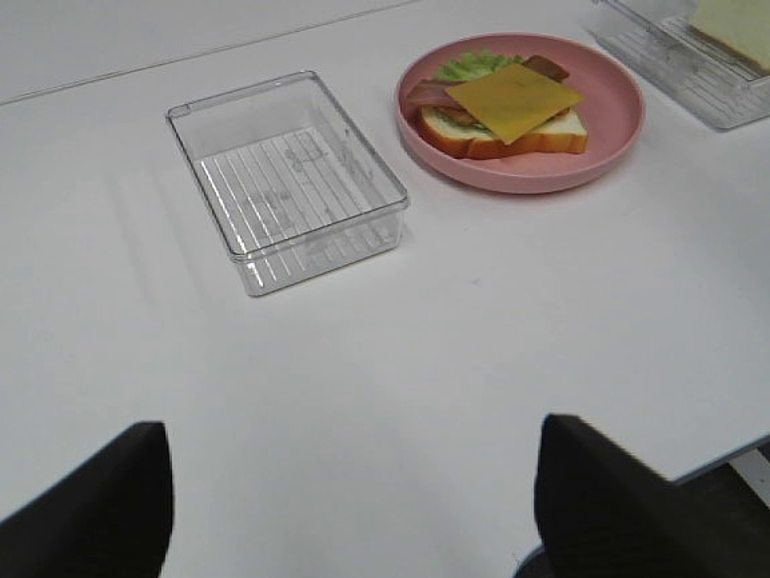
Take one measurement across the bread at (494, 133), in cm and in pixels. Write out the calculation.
Actual span ≈ 13.6 cm
Edge pixels: (420, 133), (587, 134)
Span in the image = √((587 - 420)² + (134 - 133)²) = 167 px
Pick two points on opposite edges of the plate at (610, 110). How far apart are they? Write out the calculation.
Actual span ≈ 20.4 cm
Edge pixels: (397, 113), (643, 113)
Span in the image = 643 - 397 = 246 px
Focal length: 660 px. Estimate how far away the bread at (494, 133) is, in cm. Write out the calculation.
Distance from the camera = focal length × actual span / span in the image = 660 × 13.6 / 167 = 53.7 cm
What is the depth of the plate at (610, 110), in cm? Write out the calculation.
Distance from the camera = focal length × actual span / span in the image = 660 × 20.4 / 246 = 54.7 cm
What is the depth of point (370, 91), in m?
0.636
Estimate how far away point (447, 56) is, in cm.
62.6
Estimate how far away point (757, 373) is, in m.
0.417
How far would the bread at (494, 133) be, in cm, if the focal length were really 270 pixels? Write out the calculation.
Distance from the camera = focal length × actual span / span in the image = 270 × 13.6 / 167 = 22.0 cm
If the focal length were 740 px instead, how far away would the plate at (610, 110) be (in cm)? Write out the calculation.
Distance from the camera = focal length × actual span / span in the image = 740 × 20.4 / 246 = 61.4 cm
